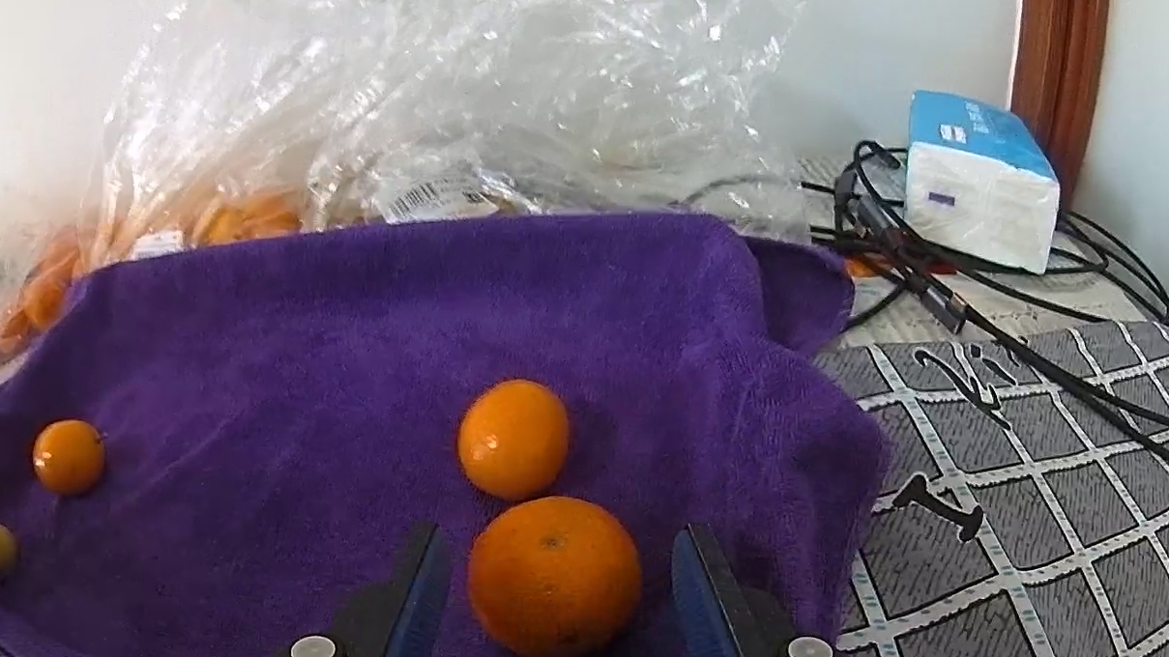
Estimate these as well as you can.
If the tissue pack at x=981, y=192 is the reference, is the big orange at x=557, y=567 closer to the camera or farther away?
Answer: closer
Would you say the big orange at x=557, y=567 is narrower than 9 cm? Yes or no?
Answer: yes
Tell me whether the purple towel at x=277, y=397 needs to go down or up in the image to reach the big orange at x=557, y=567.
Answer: down
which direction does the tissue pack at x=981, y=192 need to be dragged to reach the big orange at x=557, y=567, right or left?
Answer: left
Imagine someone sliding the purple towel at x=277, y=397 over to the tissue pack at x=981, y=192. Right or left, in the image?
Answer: right
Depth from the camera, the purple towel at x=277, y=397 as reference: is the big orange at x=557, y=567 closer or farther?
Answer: closer
